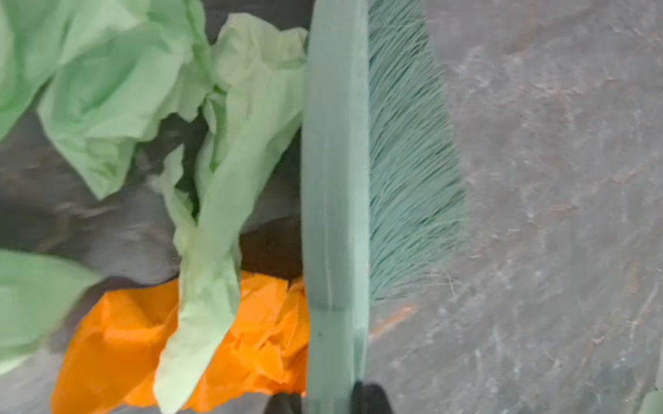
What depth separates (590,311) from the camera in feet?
0.990

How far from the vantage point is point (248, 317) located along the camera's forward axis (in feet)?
0.485

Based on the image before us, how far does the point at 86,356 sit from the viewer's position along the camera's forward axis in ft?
0.437

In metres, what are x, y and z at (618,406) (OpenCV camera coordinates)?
(0.182, 0.115, 0.353)

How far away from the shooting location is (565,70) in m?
0.233

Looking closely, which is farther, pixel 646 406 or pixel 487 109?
pixel 646 406

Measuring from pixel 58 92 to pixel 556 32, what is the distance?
0.664 feet

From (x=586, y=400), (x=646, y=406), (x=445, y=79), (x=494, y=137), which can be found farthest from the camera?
(x=646, y=406)

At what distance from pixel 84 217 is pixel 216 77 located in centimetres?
4.8

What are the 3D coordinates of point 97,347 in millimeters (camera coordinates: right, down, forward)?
(-59, 32, 134)

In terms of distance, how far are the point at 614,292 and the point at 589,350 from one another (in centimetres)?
3.5

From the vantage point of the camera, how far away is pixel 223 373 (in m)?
0.152

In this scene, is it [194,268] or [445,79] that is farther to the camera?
[445,79]

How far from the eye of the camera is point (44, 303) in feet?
0.413

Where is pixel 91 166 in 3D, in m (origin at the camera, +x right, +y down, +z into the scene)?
(-0.058, -0.010, 0.123)

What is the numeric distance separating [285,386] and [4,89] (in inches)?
4.15

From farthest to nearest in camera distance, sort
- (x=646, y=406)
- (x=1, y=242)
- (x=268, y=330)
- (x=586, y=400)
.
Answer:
(x=646, y=406) > (x=586, y=400) > (x=268, y=330) > (x=1, y=242)

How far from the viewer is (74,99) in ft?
0.365

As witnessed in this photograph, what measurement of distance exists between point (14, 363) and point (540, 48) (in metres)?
0.214

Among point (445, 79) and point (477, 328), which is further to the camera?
point (477, 328)

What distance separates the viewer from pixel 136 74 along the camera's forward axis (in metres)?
0.112

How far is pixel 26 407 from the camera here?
0.140m
